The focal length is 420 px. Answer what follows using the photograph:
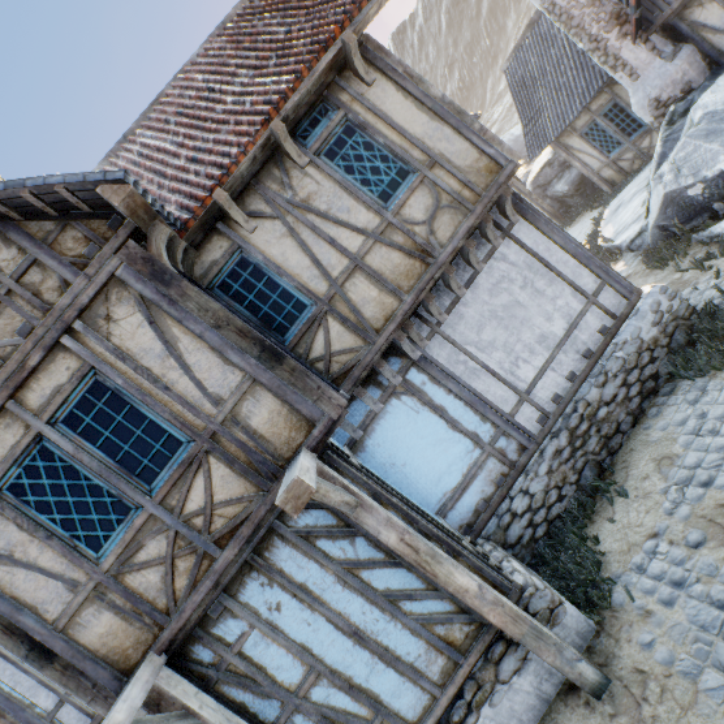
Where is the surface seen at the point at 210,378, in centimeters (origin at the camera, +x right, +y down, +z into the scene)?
(-166, 18, 453)

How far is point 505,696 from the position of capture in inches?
189

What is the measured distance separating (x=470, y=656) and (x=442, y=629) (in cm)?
44

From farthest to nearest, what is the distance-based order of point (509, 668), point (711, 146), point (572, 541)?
1. point (711, 146)
2. point (572, 541)
3. point (509, 668)

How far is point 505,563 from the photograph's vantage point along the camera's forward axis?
552 cm

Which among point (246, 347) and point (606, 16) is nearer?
point (246, 347)

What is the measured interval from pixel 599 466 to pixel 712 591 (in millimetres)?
2459

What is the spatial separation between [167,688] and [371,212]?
19.9ft

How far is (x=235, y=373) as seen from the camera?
4.56m

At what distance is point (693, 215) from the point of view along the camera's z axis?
342 inches

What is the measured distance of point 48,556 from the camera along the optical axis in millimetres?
4242

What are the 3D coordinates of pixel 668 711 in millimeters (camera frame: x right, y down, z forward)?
(2827, 3230, 3859)

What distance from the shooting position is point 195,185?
18.6 ft

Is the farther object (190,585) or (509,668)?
(509,668)

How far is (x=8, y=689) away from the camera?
598 cm

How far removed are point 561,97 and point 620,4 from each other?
3353 mm

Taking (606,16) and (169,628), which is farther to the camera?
(606,16)

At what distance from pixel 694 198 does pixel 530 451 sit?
6.31m

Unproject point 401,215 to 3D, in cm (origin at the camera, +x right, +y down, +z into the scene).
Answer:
(57, -212, 609)

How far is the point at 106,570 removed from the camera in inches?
168

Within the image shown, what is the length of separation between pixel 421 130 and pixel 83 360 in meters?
5.43

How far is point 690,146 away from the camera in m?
8.28

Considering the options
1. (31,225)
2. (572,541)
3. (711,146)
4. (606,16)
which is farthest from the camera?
(606,16)
